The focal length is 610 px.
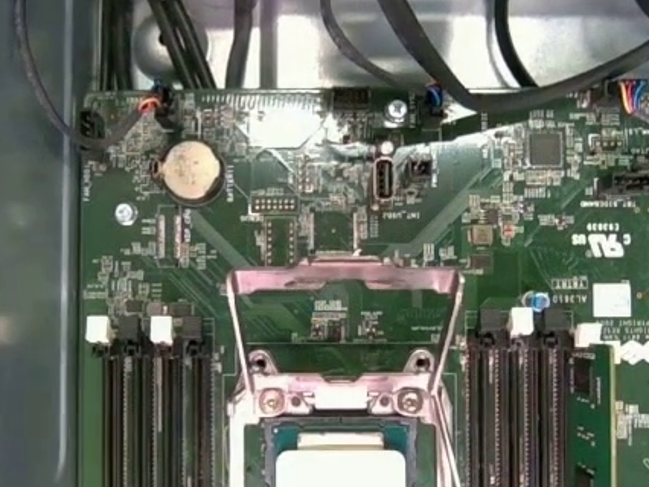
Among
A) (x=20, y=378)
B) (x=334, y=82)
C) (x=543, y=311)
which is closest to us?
(x=20, y=378)

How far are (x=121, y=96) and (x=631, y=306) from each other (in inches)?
7.59

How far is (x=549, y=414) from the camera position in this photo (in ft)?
0.66

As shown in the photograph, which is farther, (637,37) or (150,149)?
(637,37)

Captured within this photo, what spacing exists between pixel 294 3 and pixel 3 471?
0.19 meters

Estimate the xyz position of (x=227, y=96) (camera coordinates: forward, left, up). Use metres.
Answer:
(0.217, 0.034, 0.051)

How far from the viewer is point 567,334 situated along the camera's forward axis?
0.652ft

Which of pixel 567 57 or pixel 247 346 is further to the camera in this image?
pixel 567 57

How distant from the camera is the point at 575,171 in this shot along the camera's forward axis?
21.4 centimetres

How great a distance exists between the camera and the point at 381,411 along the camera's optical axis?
0.655 feet

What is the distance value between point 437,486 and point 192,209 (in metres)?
0.13

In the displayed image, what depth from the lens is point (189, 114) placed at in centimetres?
21.6

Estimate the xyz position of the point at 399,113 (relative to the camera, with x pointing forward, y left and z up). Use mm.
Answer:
(214, -26, 45)

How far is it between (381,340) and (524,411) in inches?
2.12

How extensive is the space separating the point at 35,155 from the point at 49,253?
0.03 meters

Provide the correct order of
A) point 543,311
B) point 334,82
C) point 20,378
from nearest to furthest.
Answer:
1. point 20,378
2. point 543,311
3. point 334,82

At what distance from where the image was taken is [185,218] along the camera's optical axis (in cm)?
21.1

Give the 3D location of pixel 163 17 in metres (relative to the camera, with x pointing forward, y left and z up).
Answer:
(0.229, 0.059, 0.083)

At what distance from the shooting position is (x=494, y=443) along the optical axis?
200 mm

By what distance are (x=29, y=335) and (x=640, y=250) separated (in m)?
0.20

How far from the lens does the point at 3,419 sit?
0.16 m

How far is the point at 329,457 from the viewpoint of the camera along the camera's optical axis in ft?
0.64
